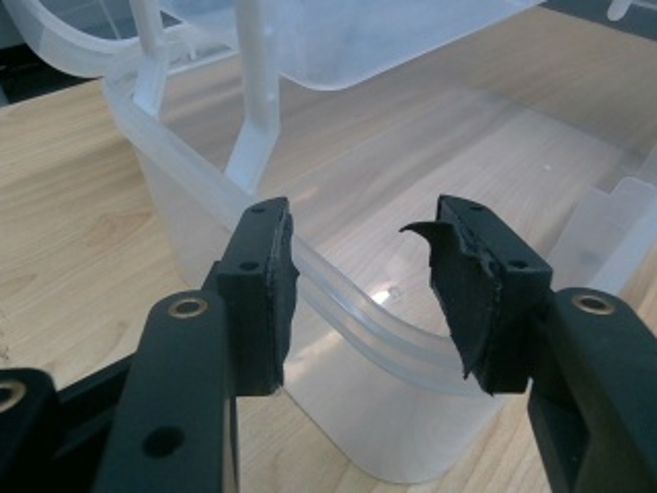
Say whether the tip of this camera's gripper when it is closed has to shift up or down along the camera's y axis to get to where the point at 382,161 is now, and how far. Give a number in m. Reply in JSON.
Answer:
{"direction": "up", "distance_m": 0.061}

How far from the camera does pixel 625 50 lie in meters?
0.472

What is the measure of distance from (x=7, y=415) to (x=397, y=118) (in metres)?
0.333

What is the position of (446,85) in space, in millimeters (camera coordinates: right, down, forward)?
(104, -142, 391)

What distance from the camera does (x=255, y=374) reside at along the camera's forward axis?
0.084m

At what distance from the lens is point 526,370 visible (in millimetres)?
84

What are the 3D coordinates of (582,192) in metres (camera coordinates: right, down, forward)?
(0.169, -0.036, 0.294)

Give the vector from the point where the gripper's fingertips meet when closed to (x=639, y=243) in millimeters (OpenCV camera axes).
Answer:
(74, -3, 8)

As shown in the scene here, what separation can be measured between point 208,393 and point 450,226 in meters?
0.066

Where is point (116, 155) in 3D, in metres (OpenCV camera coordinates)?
(-0.146, -0.063, 0.307)

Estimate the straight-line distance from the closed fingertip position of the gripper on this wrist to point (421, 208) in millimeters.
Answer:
175

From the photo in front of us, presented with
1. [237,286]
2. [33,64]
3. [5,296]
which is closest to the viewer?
[237,286]

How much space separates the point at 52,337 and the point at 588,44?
552 mm

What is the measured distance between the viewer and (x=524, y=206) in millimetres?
283

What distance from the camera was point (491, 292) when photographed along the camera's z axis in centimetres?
8.1

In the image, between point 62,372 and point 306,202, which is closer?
point 62,372

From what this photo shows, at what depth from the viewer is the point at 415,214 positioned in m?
0.274

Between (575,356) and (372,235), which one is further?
(372,235)

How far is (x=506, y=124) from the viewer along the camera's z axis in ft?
1.148

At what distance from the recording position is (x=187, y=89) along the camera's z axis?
212 millimetres

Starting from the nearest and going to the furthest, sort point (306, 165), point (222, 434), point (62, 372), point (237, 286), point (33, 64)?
point (222, 434)
point (237, 286)
point (62, 372)
point (306, 165)
point (33, 64)

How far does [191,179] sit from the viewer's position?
0.139 m

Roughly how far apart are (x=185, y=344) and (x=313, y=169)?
0.797ft

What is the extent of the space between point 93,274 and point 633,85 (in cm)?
47.5

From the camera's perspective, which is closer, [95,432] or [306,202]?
[95,432]

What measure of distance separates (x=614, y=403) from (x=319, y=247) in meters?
0.202

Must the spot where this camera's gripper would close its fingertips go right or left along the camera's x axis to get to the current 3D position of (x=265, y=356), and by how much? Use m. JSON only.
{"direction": "left", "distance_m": 0.023}
